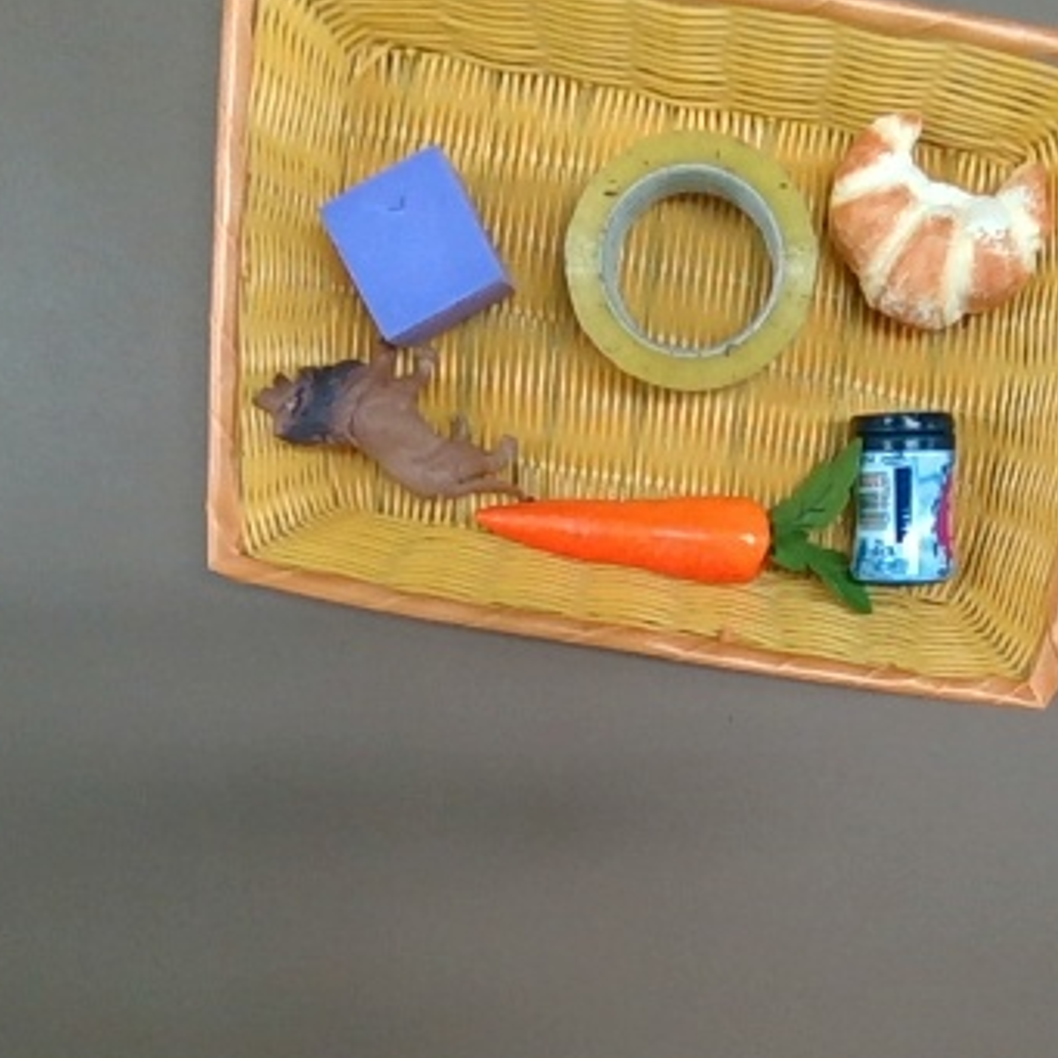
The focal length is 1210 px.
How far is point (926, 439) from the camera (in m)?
0.549
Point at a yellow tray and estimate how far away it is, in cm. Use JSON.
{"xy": [376, 38], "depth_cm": 54.9}
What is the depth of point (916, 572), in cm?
55.6
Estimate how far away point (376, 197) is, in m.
0.515
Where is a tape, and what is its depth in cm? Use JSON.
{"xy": [687, 162], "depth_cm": 52.5}
